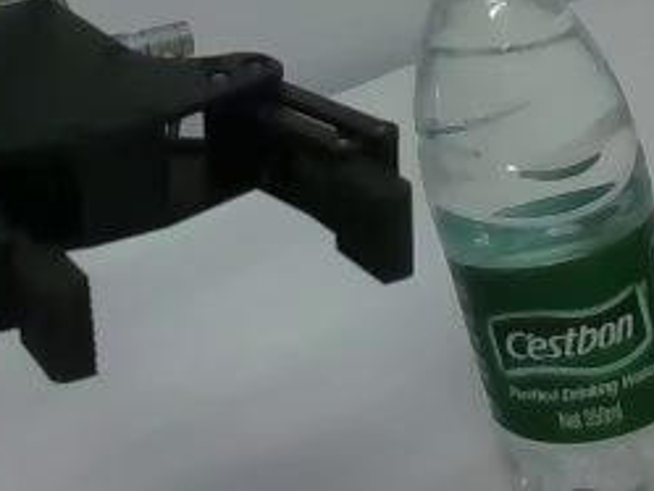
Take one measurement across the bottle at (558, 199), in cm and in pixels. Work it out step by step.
Actual size ~ 5.7 cm
Endpoints: (439, 234), (646, 174)
Apparent size = sqrt((646 - 439)**2 + (234 - 174)**2) = 216 px
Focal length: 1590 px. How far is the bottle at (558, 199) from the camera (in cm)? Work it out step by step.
Depth = focal length * actual size / apparent size = 1590 * 5.7 / 216 = 42.0 cm
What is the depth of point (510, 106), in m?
0.414
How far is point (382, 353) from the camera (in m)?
0.577
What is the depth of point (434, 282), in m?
0.621
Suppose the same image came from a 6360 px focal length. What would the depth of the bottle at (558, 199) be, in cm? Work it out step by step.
Depth = focal length * actual size / apparent size = 6360 * 5.7 / 216 = 167.8 cm
